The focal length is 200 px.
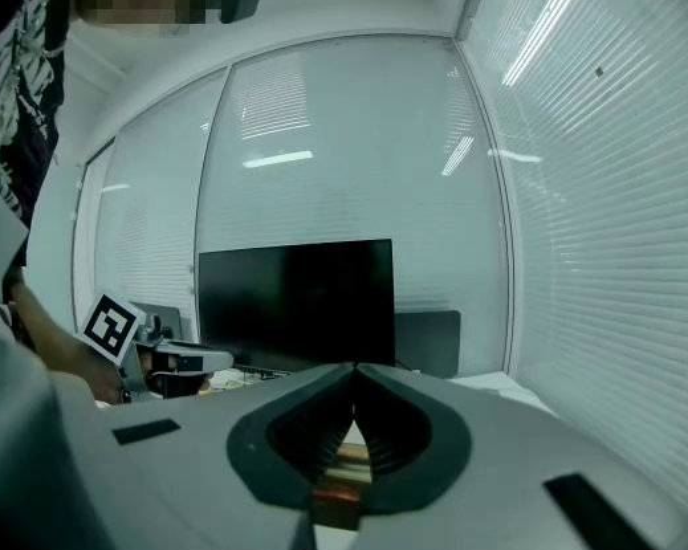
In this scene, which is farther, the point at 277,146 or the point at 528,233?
the point at 277,146

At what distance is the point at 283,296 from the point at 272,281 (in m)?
0.051

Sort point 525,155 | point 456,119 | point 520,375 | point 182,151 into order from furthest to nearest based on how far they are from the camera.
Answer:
point 182,151 > point 456,119 > point 520,375 > point 525,155

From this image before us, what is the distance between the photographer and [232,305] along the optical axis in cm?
55.8

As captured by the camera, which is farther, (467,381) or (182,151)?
(182,151)

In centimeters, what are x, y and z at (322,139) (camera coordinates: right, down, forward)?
(-8.6, -52.3, 68.4)

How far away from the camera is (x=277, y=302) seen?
1.735ft

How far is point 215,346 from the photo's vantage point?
22.40 inches

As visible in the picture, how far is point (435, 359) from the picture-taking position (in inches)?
23.45

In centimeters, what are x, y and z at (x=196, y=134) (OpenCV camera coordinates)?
(-78.0, -72.7, 78.2)

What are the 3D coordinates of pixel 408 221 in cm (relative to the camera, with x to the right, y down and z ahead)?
(22.1, -18.1, 64.7)

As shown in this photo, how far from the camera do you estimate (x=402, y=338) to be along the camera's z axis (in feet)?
1.997

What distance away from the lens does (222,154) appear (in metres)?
0.754

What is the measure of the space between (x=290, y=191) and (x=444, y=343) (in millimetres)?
761

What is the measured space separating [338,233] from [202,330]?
0.570 m

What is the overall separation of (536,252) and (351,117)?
825 millimetres

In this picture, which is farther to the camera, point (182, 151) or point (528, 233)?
point (182, 151)

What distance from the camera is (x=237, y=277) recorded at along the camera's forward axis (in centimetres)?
55.6

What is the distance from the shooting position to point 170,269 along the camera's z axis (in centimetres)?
79.8

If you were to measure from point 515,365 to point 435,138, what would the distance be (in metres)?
0.903

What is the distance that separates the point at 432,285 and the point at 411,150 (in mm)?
498

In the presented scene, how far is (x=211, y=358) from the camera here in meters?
0.224

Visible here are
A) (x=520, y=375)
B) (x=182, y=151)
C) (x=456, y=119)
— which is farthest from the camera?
(x=182, y=151)
